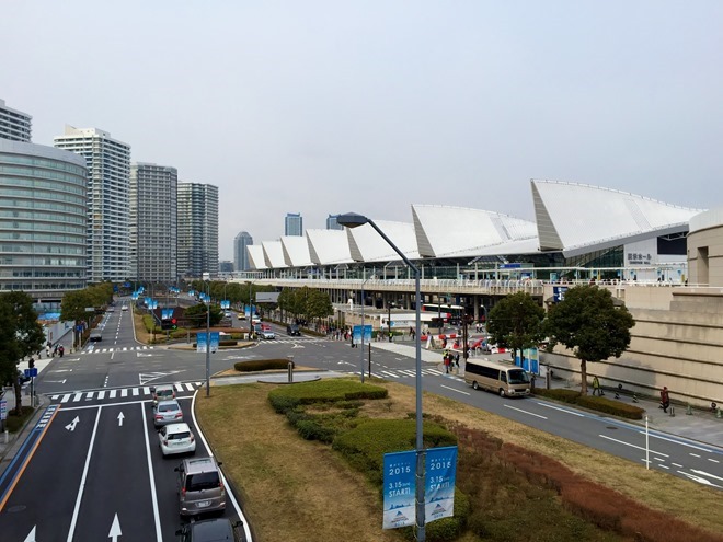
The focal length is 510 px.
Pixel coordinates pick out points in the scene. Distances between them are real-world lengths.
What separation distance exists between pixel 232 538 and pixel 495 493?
28.0 feet

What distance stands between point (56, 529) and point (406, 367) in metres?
36.8

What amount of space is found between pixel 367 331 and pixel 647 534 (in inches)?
1219

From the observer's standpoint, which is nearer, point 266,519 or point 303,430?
point 266,519

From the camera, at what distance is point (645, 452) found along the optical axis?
75.2 ft

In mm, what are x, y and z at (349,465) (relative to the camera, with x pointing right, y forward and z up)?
(-450, 19875, -7622)

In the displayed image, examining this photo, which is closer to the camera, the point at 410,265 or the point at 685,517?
the point at 410,265

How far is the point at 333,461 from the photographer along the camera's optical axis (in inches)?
803

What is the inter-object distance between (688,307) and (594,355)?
7.20 metres

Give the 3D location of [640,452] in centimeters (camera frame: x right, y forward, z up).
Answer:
(1263, 2303, -824)

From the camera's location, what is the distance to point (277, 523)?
593 inches

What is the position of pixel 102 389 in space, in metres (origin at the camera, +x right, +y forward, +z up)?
(-19.75, 38.75, -9.02)

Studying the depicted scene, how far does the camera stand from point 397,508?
11109mm

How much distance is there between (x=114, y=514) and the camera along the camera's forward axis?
54.1 ft

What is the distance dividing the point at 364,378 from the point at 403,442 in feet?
65.1

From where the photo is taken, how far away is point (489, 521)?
46.8 ft

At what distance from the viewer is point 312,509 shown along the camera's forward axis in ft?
52.3

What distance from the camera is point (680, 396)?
106 feet

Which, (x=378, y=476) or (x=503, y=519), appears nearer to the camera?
(x=503, y=519)

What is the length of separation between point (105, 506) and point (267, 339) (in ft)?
184

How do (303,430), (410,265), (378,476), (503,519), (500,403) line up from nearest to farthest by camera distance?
(410,265) < (503,519) < (378,476) < (303,430) < (500,403)

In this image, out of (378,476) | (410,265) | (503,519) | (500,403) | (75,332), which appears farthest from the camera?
(75,332)

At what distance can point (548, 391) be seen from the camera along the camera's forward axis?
3541cm
